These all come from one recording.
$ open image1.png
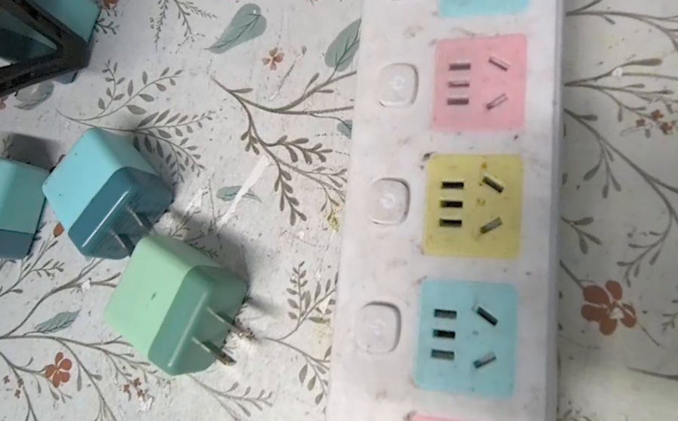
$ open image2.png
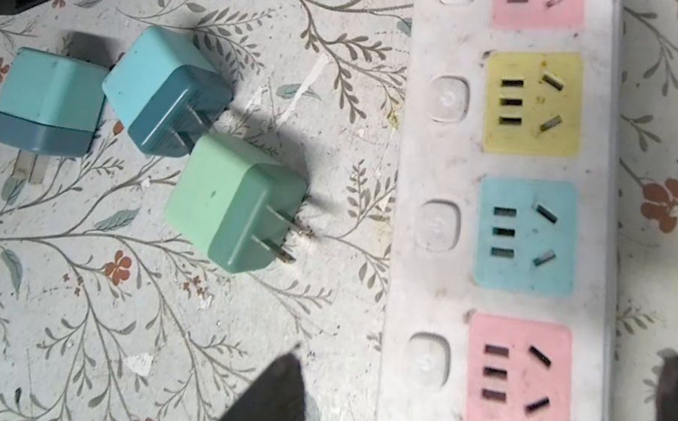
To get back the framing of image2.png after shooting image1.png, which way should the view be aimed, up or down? down
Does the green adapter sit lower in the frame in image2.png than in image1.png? no
